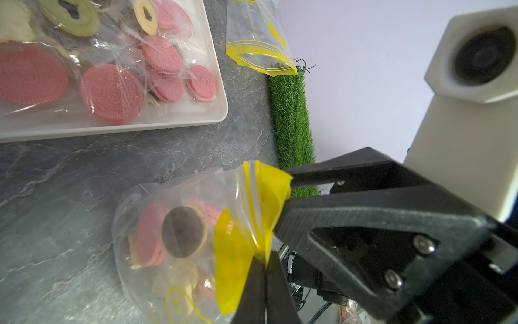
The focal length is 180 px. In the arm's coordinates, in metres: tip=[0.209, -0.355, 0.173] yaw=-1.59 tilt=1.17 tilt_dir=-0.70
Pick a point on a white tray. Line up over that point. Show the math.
White tray: pixel (87, 124)
Spot straight below the gripper: (261, 262)
Gap right in the picture ≈ -0.058 m
Gap up in the picture ≈ 0.091 m
Picture right, in the arm's axes = (cos(yaw), sin(yaw)) = (cos(-1.59), sin(-1.59)) = (-0.019, -1.000)
Picture up, in the arm's axes = (-sin(yaw), cos(yaw)) = (1.000, -0.019)
Move = gap right * picture right + gap up * picture up = -0.058 * (-0.019, -1.000) + 0.091 * (1.000, -0.019) = (0.092, 0.056) m
Goal = tip + move = (0.209, -0.355) + (0.092, 0.056) = (0.301, -0.299) m
Distance to move = sqrt(0.092^2 + 0.056^2) = 0.108 m
Lined up before the move (within 0.02 m)? 0.108 >= 0.02, so no
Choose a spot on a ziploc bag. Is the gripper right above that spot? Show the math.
Ziploc bag: pixel (258, 49)
Spot straight below the gripper: (261, 262)
Gap right in the picture ≈ 0.121 m
Gap up in the picture ≈ 0.306 m
Picture right, in the arm's axes = (cos(yaw), sin(yaw)) = (cos(-1.59), sin(-1.59)) = (-0.019, -1.000)
Picture up, in the arm's axes = (-sin(yaw), cos(yaw)) = (1.000, -0.019)
Move = gap right * picture right + gap up * picture up = 0.121 * (-0.019, -1.000) + 0.306 * (1.000, -0.019) = (0.304, -0.127) m
Goal = tip + move = (0.209, -0.355) + (0.304, -0.127) = (0.513, -0.482) m
Distance to move = sqrt(0.304^2 + (-0.127)^2) = 0.329 m
Lined up (within 0.02 m)? 0.329 >= 0.02, so no
